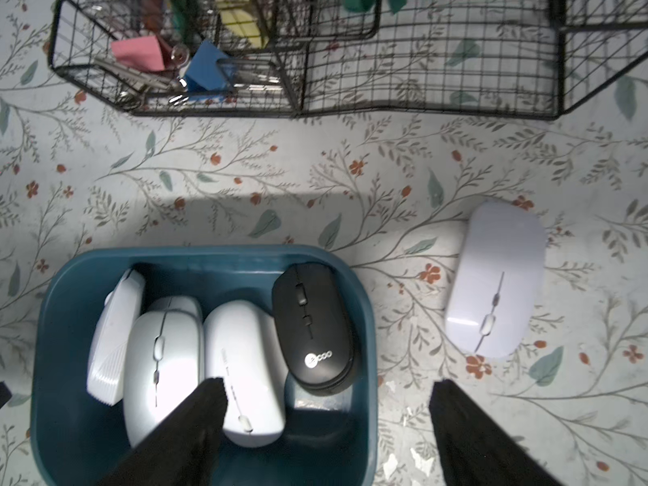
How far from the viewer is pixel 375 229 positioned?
0.244 m

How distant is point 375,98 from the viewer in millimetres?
251

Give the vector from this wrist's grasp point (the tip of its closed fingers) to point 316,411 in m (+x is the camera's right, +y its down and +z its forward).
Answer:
(-0.010, 0.085, 0.140)

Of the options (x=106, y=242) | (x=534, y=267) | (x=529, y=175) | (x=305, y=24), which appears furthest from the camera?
(x=106, y=242)

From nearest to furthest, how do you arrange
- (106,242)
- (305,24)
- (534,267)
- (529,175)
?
(534,267)
(529,175)
(305,24)
(106,242)

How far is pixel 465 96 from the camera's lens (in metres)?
0.238

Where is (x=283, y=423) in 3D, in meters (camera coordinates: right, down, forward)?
(-0.032, 0.133, 0.220)

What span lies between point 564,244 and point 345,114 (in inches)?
8.43

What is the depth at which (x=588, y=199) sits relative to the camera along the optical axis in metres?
0.217

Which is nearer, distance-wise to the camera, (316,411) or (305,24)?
(316,411)

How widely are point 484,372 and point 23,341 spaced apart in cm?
44.6

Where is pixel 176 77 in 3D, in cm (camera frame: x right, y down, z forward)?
(-13.8, -14.5, 25.7)

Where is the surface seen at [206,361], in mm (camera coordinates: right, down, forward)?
(-96, 90, 227)

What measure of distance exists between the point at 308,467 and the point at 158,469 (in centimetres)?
20.1

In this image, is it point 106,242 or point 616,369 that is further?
point 106,242

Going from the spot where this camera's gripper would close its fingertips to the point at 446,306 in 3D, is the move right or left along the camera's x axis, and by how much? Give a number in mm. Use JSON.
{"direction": "right", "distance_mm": 95}

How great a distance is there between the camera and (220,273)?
10.19 inches

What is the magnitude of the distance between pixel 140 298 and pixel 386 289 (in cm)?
20.7

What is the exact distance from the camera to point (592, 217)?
216 millimetres

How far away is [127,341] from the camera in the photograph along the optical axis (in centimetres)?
21.5

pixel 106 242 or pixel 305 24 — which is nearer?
pixel 305 24

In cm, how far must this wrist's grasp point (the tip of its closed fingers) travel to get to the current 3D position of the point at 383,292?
15.1

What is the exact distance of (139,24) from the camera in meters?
0.265

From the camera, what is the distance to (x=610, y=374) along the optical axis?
0.669 feet

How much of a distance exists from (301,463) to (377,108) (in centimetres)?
28.6

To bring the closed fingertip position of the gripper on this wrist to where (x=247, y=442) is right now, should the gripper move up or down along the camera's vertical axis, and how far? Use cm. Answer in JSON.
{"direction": "down", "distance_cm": 10.1}

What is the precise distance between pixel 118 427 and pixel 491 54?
44.9 centimetres
